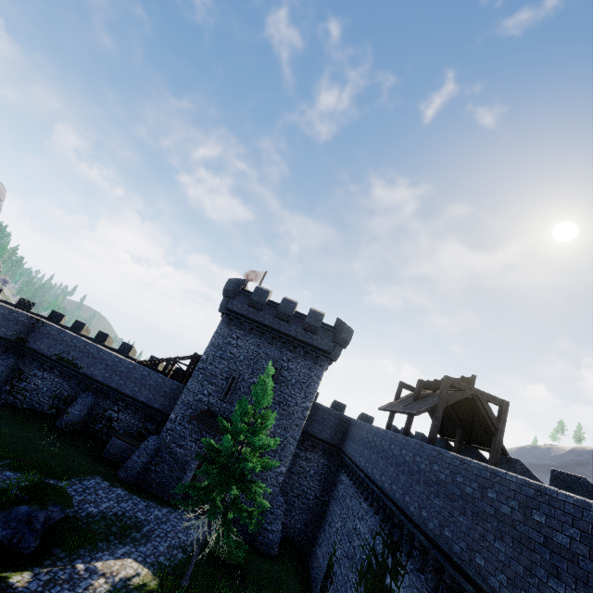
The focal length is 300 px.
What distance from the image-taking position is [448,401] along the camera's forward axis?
13.9 meters

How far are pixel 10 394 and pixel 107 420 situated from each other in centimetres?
920

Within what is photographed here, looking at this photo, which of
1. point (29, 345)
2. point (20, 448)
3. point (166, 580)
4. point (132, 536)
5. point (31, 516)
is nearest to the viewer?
point (31, 516)

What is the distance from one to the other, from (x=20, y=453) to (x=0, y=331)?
14286 millimetres

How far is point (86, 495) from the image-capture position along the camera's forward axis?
17.2m

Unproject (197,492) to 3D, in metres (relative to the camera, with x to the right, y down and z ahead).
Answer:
(-4.89, 9.72, 14.70)

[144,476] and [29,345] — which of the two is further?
[29,345]

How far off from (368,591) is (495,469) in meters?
9.37

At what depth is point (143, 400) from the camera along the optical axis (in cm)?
2620

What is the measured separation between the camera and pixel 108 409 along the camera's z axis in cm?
2638

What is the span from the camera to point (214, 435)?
22.0 metres

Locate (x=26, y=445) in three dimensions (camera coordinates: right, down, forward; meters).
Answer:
(-17.72, 9.76, 19.45)

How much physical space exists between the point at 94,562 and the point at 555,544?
16899 mm

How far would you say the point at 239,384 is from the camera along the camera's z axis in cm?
2394

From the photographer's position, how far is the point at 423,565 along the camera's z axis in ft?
31.9

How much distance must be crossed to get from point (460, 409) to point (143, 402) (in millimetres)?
24720

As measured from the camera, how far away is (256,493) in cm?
1352

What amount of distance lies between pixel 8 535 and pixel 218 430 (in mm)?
12118

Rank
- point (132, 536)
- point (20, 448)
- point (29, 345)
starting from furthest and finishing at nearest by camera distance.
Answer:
point (29, 345), point (20, 448), point (132, 536)

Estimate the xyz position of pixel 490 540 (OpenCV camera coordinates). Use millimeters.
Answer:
(4660, 5861, 7117)

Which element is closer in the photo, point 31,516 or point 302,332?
point 31,516

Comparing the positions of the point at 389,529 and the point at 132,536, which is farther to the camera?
the point at 132,536

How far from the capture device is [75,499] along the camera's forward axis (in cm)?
1639
